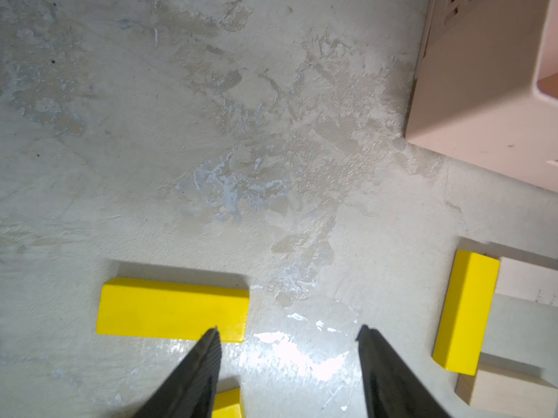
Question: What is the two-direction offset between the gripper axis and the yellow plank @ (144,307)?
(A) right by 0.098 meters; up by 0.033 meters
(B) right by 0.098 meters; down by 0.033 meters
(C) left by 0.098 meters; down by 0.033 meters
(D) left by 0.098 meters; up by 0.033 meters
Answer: C

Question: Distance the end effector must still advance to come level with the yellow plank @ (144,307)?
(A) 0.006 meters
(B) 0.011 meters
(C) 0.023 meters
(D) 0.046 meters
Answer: D

